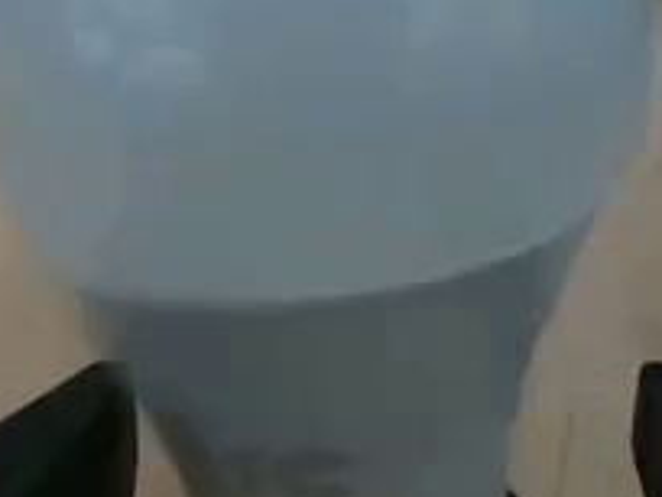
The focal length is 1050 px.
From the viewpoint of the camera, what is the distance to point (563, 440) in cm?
23.5

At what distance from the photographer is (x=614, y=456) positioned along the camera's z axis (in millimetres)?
232

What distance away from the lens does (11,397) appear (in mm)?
240

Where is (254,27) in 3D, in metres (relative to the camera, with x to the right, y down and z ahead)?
(-0.006, -0.016, 0.077)

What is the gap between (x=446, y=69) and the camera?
0.08 m

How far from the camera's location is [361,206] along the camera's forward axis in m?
0.08

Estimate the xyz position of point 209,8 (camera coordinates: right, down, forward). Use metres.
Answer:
(-0.009, -0.018, 0.077)

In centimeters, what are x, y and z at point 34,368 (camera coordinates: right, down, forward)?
(-7.1, 2.8, 24.7)

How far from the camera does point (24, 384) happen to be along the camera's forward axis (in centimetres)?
24.4

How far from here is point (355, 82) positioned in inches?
3.08

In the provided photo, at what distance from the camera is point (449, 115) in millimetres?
80

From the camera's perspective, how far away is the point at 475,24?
0.08 meters
